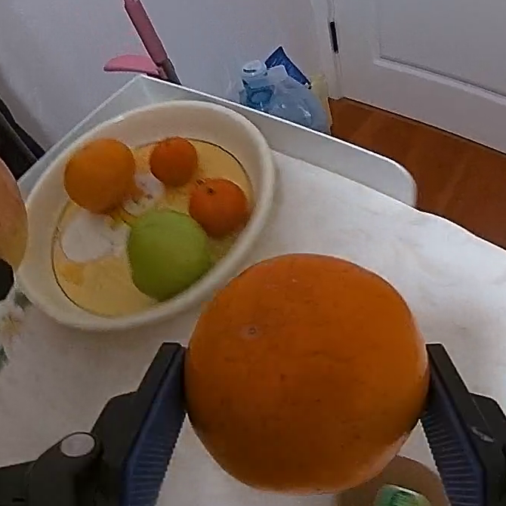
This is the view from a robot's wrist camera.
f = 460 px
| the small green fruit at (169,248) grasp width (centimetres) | 5 |
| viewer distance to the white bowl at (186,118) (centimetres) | 36 |
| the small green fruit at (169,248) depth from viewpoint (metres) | 0.25 |
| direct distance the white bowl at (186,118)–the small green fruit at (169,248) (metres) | 0.15 |
